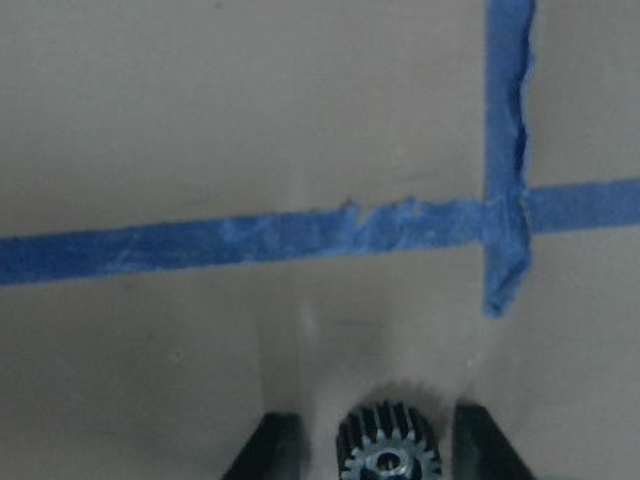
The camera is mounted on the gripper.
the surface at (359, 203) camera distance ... 5.3 in
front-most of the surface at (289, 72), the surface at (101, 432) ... The surface at (289, 72)
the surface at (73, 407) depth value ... 5.8 in
